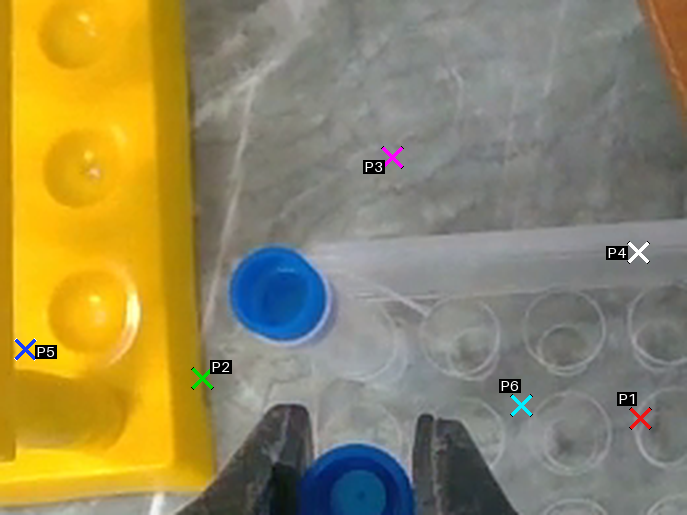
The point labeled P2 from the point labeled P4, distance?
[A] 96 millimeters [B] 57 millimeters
A
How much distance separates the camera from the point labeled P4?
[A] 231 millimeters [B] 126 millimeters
A
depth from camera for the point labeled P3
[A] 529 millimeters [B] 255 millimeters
B
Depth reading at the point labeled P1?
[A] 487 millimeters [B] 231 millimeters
B
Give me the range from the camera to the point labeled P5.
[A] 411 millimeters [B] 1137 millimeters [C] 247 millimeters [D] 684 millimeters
C
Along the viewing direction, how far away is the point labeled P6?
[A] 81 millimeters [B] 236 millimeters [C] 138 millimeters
B
